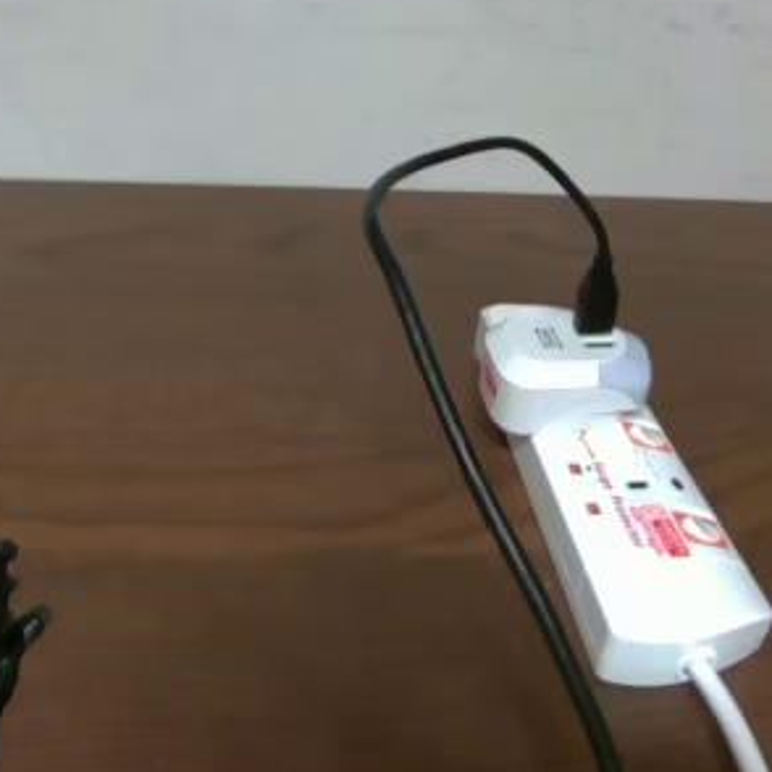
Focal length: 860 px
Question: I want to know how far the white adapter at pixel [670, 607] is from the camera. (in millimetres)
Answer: 280

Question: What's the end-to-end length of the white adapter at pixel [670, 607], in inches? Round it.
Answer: 6

